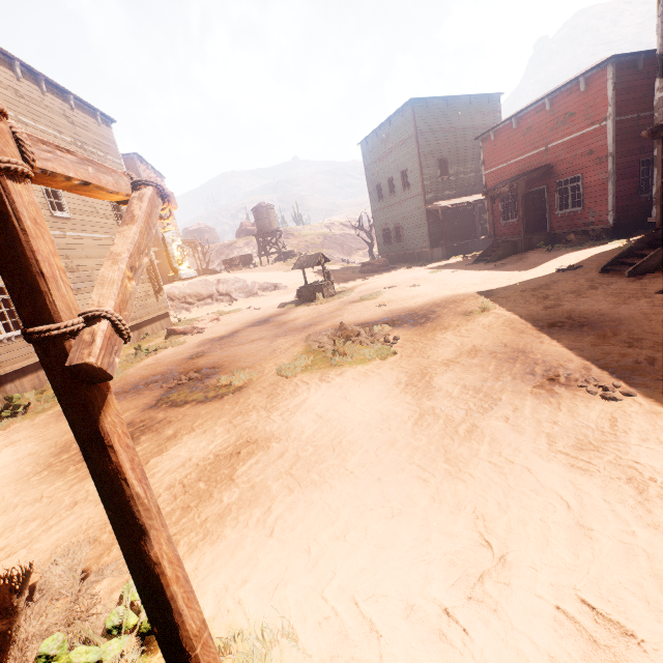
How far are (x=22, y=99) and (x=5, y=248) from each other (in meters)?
16.7

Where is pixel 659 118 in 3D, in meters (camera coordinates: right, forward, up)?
(11.27, 11.39, 7.31)

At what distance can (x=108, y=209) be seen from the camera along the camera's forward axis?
51.3 feet

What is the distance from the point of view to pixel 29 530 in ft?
12.4

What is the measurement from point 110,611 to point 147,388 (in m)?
6.55

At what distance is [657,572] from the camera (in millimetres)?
2084

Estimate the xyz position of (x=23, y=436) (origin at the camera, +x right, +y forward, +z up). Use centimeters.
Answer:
(-626, 673, -214)

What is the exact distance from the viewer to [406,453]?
3.72 meters

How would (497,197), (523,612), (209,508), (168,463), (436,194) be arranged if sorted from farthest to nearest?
(436,194)
(497,197)
(168,463)
(209,508)
(523,612)

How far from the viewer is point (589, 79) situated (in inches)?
531

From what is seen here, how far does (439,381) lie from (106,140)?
20.2 m

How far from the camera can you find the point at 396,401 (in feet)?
16.3

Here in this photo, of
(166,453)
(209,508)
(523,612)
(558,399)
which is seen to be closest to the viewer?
(523,612)

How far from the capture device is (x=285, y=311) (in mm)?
16000

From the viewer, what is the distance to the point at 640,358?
465 centimetres

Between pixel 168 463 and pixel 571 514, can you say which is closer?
pixel 571 514

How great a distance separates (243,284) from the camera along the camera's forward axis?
25.6 m

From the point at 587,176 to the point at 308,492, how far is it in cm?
1806

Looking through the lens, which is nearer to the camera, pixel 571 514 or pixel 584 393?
pixel 571 514

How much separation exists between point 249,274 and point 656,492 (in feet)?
94.0

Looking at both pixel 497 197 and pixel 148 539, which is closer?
pixel 148 539

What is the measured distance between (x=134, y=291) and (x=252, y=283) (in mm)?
24742

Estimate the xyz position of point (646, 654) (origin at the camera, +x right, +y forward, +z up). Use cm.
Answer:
(165, 173, -169)
